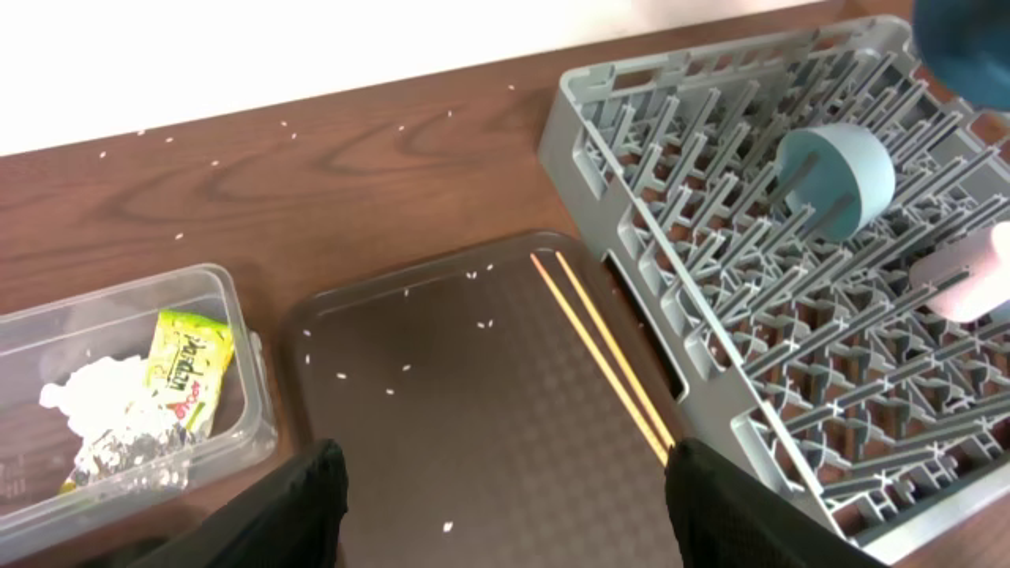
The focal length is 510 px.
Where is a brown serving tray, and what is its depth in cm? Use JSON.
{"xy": [475, 417], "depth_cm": 42.1}
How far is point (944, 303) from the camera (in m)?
0.496
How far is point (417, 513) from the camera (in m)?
0.380
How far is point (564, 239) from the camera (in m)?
0.513
